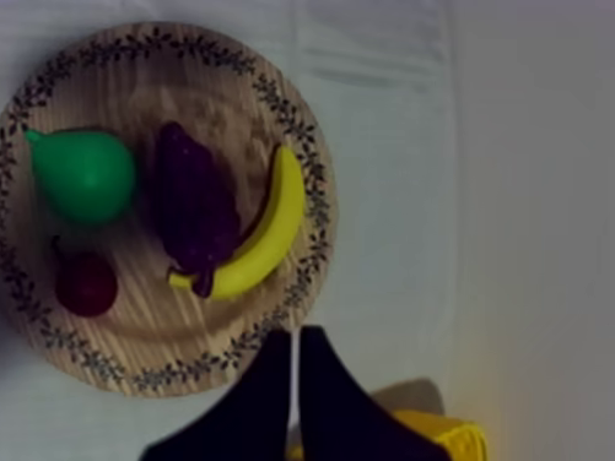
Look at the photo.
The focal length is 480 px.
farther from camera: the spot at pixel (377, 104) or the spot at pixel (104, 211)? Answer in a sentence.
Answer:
Ranking the spot at pixel (377, 104) and the spot at pixel (104, 211) by depth, the farther comes out as the spot at pixel (377, 104).
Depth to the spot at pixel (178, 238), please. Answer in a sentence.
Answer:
Along the camera's viewing axis, the spot at pixel (178, 238) is 340 millimetres out.
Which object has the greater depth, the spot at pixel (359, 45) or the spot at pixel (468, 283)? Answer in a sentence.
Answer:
Of the pair the spot at pixel (359, 45) and the spot at pixel (468, 283), the one farther out is the spot at pixel (468, 283).
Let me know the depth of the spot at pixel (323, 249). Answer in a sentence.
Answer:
The scene depth at the spot at pixel (323, 249) is 433 millimetres.
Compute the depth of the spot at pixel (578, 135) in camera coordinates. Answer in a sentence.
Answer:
The depth of the spot at pixel (578, 135) is 418 millimetres.
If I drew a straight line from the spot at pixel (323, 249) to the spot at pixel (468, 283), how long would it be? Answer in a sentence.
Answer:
The distance separating the spot at pixel (323, 249) and the spot at pixel (468, 283) is roughly 205 millimetres.
